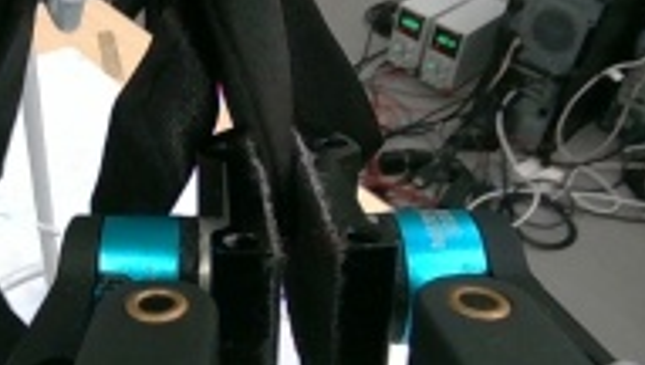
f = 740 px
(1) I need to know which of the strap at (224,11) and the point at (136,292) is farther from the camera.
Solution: the strap at (224,11)
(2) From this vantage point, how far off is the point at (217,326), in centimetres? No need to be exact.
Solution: approximately 7 cm
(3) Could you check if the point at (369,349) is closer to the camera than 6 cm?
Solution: no
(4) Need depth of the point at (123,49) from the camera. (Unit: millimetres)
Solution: approximately 534 mm
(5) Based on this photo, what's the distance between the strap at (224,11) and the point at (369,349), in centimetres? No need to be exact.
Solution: approximately 5 cm
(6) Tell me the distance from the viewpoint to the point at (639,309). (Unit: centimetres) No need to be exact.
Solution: approximately 132 cm
